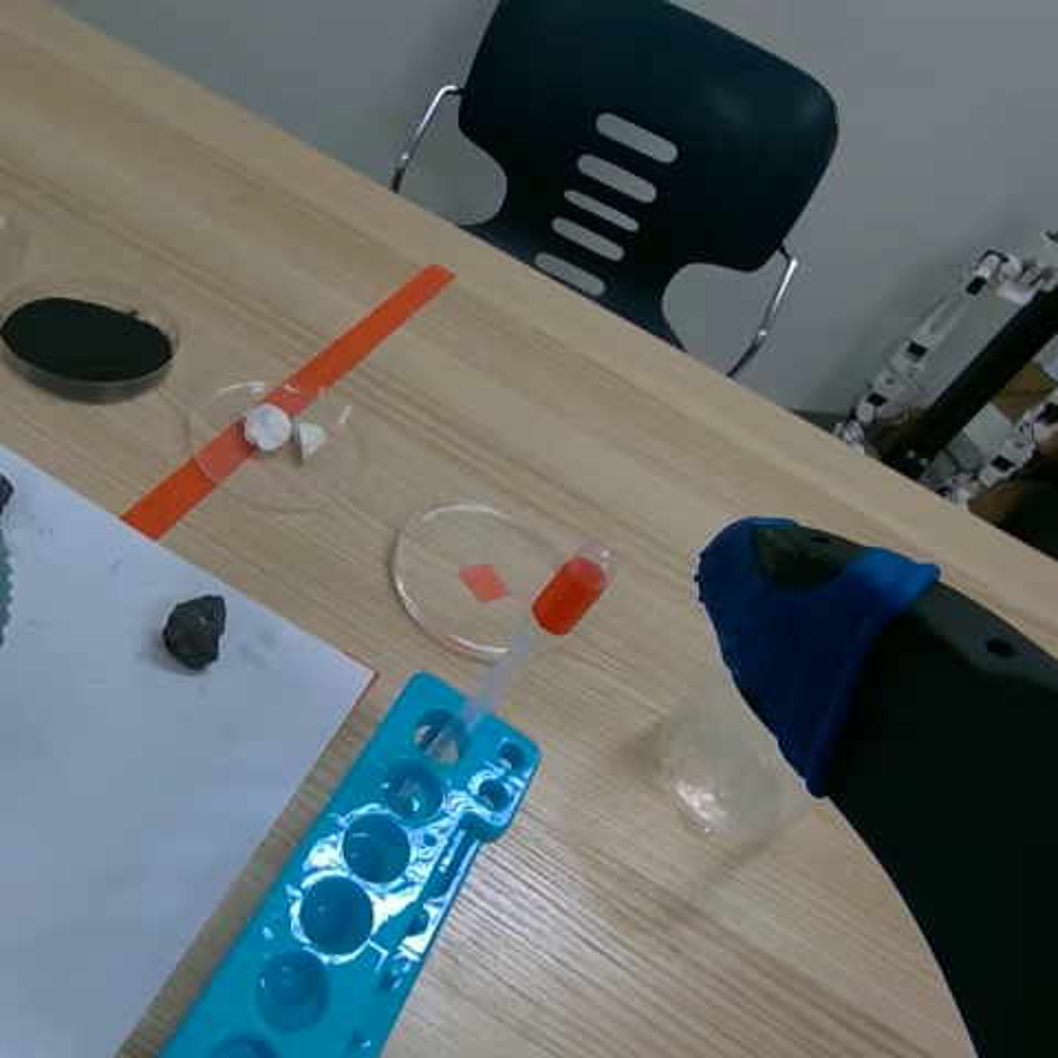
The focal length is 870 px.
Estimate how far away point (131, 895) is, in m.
0.28
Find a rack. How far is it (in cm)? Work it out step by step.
Position in the image: (369, 882)
Endpoints: (290, 860), (429, 953)
Span in pixels = √((429 - 290)² + (953 - 860)²) = 167 px
Actual span ≈ 4.7 cm
Depth = focal length · actual span / span in pixels = 870 · 4.7 / 167 = 24.5 cm
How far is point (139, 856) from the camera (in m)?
0.29
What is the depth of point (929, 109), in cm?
143.1
